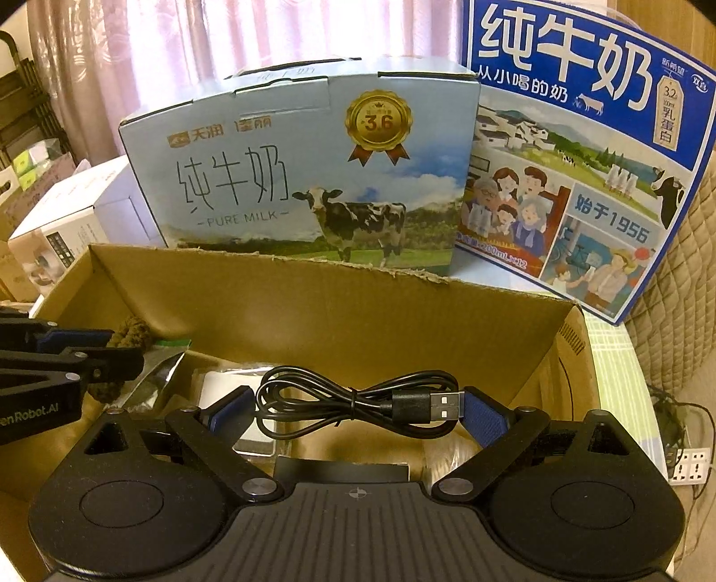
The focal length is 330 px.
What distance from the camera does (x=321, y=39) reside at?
2.695 feet

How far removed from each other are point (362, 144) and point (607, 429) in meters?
0.219

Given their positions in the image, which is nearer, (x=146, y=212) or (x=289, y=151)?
(x=289, y=151)

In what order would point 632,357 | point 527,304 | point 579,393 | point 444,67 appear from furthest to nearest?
point 632,357, point 444,67, point 527,304, point 579,393

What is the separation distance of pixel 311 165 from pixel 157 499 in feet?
0.748

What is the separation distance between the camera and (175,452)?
0.078m

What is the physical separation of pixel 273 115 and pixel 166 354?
198 millimetres

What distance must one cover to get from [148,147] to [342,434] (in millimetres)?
262

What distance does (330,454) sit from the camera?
0.219 m

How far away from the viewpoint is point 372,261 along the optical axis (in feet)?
0.990

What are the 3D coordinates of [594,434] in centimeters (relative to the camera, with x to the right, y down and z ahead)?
(6.4, 3.4, 6.9)

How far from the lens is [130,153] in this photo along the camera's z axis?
0.644ft

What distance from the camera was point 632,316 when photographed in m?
0.353

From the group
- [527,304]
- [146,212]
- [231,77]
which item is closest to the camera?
[527,304]

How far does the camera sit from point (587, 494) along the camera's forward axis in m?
0.046

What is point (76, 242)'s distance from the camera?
0.834ft

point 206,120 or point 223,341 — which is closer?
point 206,120

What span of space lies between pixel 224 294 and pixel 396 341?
10.9cm

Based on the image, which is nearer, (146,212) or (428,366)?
(428,366)

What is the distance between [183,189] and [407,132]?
0.581 feet

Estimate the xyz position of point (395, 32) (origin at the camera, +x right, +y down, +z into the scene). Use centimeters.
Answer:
(11.7, -86.0, 76.8)

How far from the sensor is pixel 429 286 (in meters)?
0.153

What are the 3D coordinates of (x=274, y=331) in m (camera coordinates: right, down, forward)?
(-0.054, 0.014, 0.215)
